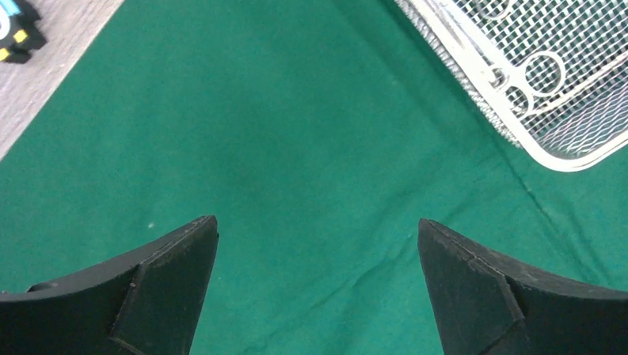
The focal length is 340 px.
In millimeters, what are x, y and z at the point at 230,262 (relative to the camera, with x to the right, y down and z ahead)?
(-79, 80, 322)

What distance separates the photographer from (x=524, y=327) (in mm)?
70

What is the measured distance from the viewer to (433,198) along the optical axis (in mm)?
276

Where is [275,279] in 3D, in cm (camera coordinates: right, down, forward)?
(-3.6, 9.5, 31.8)

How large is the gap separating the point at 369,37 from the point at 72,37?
0.254 meters

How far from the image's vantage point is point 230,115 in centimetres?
28.9

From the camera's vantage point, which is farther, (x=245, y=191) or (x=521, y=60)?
(x=245, y=191)

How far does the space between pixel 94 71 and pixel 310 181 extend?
0.694 ft

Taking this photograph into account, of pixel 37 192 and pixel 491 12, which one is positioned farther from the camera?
pixel 37 192

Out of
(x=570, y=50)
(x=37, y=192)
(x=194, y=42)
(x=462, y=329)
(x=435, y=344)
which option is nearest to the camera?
(x=462, y=329)

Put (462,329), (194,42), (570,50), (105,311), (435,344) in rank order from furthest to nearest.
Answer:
(435,344), (194,42), (570,50), (462,329), (105,311)

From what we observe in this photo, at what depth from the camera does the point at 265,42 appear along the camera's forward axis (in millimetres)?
271

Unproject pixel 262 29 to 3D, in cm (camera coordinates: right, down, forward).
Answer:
(-4.0, -11.6, 26.9)

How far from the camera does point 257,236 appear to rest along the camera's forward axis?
311 mm

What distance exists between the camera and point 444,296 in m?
0.115

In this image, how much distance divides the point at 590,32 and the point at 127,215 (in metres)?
0.405

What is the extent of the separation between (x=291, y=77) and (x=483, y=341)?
231 millimetres

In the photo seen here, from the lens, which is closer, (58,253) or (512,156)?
(512,156)

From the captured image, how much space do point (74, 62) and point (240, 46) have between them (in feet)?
0.506

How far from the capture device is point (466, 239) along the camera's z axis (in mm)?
111

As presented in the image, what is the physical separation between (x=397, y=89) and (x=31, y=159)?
0.348 meters

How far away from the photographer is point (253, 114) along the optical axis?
28.6 cm

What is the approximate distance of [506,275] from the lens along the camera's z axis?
3.17 inches
